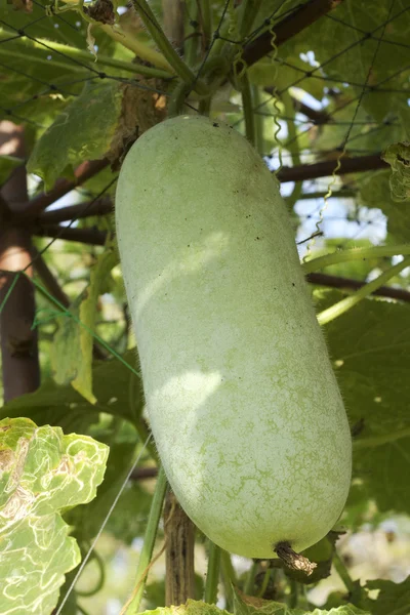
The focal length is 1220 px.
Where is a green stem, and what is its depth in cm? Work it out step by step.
Pixel: (148, 544)
Edges: (132, 614), (161, 466)
Apparent size = sqrt((161 - 132)^2 + (614 - 466)^2) = 151 px
Actual size: about 12.7 cm
Distance from the camera = focal length * actual size / apparent size = 1220 * 12.7 / 151 = 102.6 cm
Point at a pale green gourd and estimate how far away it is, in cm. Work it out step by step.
Pixel: (230, 340)
Edges: (171, 119), (273, 556)
Apparent size = sqrt((273 - 171)^2 + (556 - 119)^2) = 449 px
Actual size: about 34.0 cm
Distance from the camera = focal length * actual size / apparent size = 1220 * 34.0 / 449 = 92.4 cm
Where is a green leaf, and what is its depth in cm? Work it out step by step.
Pixel: (82, 332)
Edges: (66, 383), (109, 248)
Apparent size = sqrt((109 - 66)^2 + (383 - 248)^2) = 142 px
Actual size: about 14.1 cm
Distance from the camera = focal length * actual size / apparent size = 1220 * 14.1 / 142 = 121.1 cm
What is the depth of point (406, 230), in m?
1.271
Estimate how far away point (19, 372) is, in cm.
145.0
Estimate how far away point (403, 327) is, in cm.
125.6
